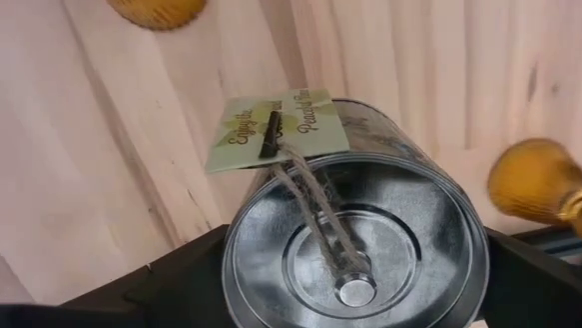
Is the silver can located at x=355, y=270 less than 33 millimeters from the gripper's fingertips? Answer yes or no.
yes
